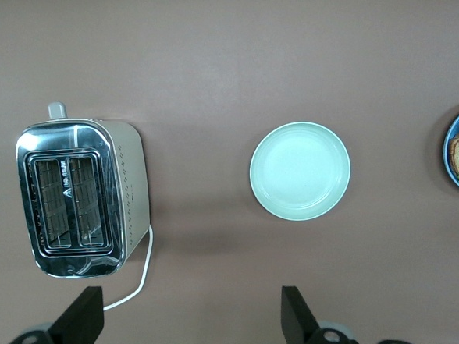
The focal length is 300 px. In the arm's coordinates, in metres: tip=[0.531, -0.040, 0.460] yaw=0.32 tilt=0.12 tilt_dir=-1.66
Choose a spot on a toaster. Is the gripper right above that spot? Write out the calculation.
Toaster: at (82, 166)
Going straight down, the gripper lands at: (218, 164)
Offset right in the image ≈ -0.207 m
Offset up in the image ≈ 0.022 m
Image right, in the arm's axes = (cos(yaw), sin(yaw)) = (cos(0.32), sin(0.32)) = (0.949, 0.315)
Image up, in the arm's axes = (-sin(yaw), cos(yaw)) = (-0.315, 0.949)
Move = offset right × image right + offset up × image up = -0.207 × (0.949, 0.315) + 0.022 × (-0.315, 0.949) = (-0.203, -0.044) m
Target = tip + move = (0.531, -0.040) + (-0.203, -0.044) = (0.328, -0.084) m
Distance to move = √((-0.203)² + (-0.044)²) = 0.208 m
Lined up (within 0.02 m)? 0.208 ≥ 0.02, so no
